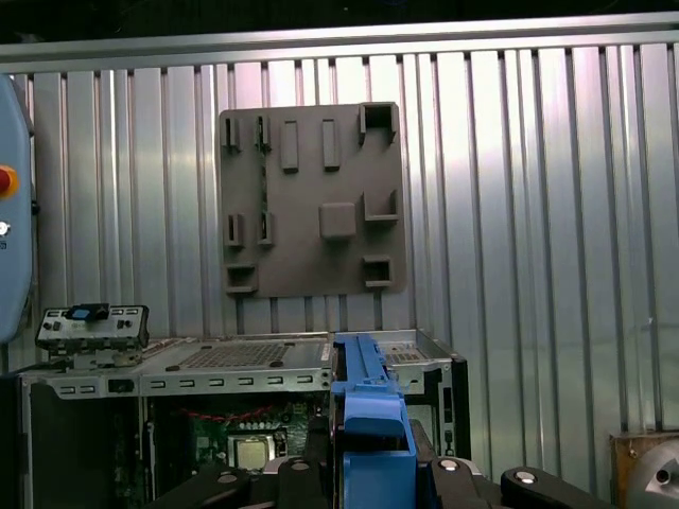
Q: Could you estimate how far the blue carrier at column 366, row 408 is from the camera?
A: Depth: 0.124 m.
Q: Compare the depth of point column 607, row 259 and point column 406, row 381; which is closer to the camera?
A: Pretty sure it's point column 406, row 381.
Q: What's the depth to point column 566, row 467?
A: It's about 0.479 m away.
